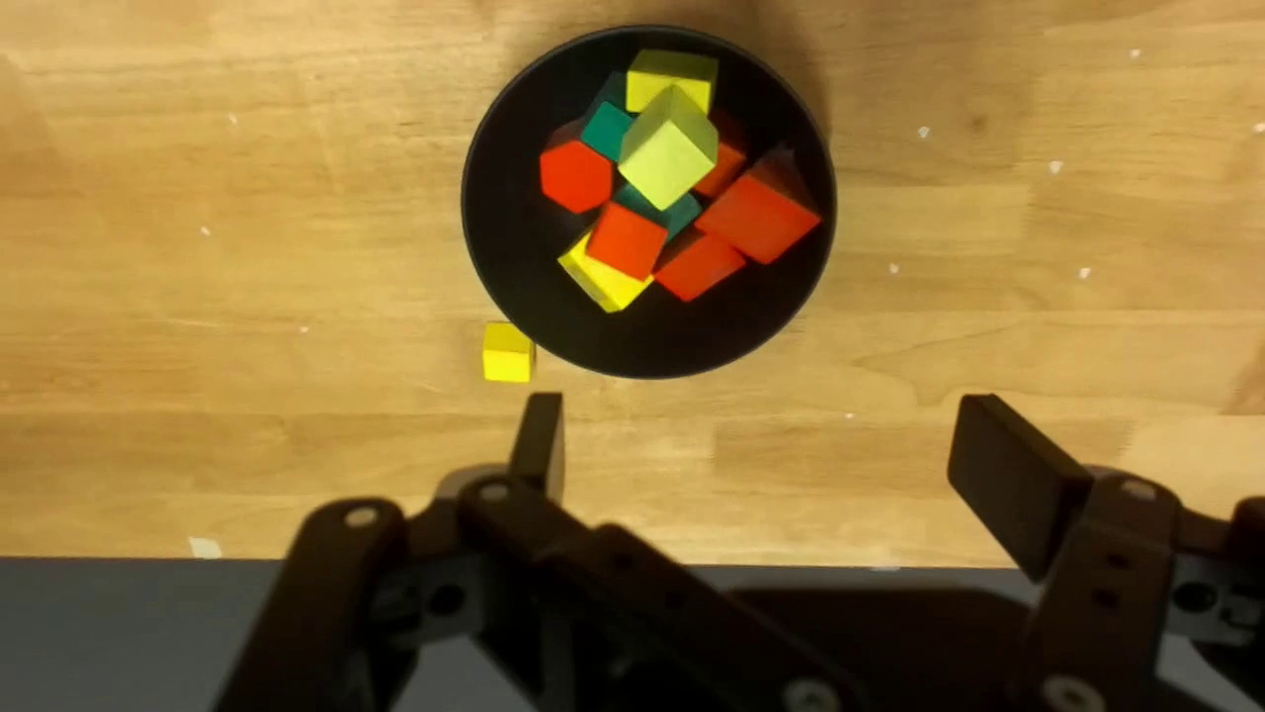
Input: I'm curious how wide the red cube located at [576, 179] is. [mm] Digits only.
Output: 35
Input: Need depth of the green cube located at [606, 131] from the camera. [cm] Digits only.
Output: 34
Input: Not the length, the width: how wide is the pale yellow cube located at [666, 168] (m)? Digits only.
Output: 0.04
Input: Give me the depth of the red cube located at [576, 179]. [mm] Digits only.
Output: 356
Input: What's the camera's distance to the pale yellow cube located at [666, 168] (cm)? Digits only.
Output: 31
